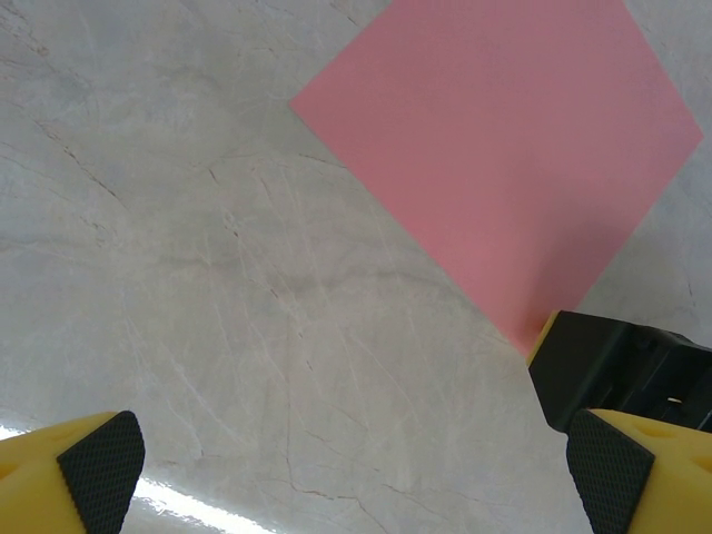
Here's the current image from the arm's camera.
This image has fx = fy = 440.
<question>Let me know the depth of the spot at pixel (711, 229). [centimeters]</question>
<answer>about 29.3 centimeters</answer>
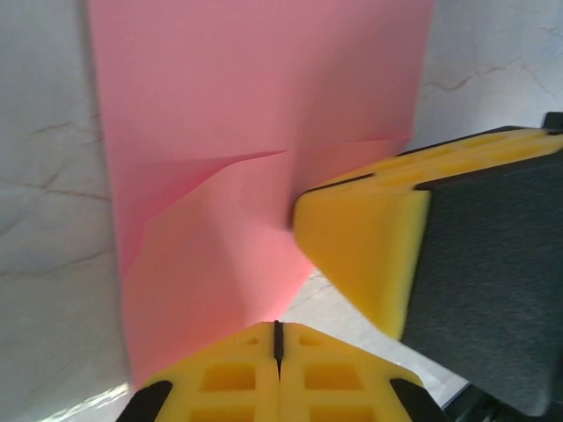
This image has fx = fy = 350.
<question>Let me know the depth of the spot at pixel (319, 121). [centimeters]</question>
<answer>about 9.5 centimeters</answer>
